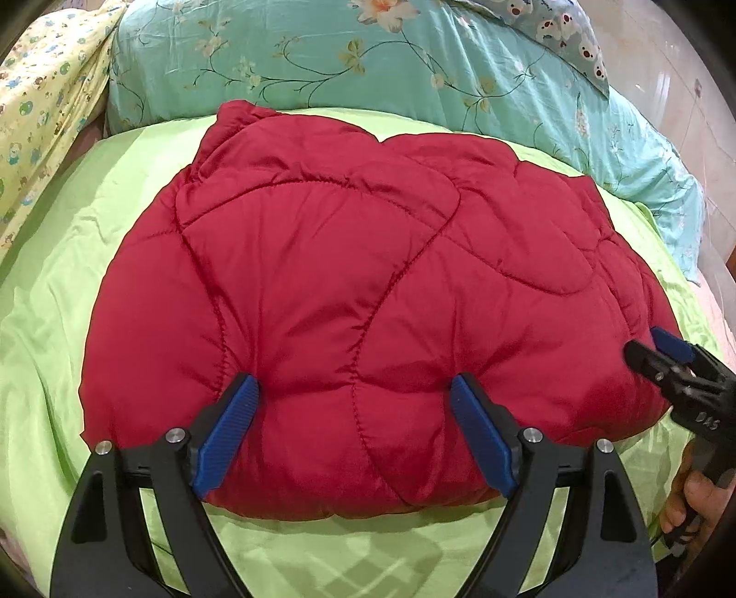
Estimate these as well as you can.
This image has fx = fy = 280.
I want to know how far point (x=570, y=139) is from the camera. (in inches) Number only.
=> 18.2
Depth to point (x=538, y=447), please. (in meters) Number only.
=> 0.060
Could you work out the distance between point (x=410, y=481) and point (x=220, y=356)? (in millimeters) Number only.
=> 93
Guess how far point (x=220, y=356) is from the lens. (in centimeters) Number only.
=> 10.7
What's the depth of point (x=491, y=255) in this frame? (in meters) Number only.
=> 0.133
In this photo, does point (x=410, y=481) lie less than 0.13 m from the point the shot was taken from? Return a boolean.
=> True
